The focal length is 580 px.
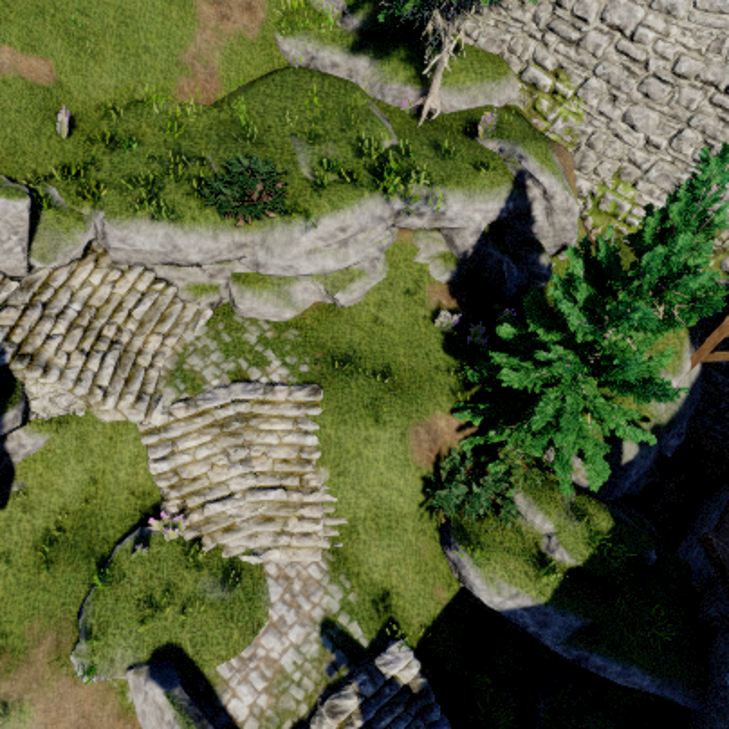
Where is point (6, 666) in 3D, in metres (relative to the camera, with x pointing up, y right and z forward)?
(-6.32, -7.52, 11.32)

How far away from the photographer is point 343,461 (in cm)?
1358

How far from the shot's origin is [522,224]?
1565cm

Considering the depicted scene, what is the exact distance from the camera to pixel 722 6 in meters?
14.6

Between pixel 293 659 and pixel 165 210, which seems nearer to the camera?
pixel 293 659

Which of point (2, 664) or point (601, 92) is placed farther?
point (601, 92)

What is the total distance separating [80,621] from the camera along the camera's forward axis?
1128 cm

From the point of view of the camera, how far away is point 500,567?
44.2 feet

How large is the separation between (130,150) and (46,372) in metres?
6.18

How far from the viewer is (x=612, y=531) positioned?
47.4ft

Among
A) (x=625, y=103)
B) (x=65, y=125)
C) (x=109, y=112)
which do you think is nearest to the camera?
(x=65, y=125)

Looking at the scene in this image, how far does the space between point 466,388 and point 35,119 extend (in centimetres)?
1267

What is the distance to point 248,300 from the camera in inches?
576

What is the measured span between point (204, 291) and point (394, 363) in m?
5.23

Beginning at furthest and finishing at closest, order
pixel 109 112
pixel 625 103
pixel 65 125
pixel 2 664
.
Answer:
pixel 625 103 → pixel 109 112 → pixel 65 125 → pixel 2 664

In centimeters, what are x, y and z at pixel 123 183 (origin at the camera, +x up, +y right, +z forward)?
(426, -569, 1283)

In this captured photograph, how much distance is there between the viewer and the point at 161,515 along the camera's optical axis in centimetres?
1237

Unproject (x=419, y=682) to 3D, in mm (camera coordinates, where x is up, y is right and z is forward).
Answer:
(-6675, 1055, 12521)

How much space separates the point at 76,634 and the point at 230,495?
13.7 feet

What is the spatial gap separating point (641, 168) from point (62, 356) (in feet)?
52.5

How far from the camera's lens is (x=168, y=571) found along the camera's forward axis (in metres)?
12.1

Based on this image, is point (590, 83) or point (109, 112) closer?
point (109, 112)

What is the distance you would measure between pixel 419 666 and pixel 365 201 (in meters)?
10.4
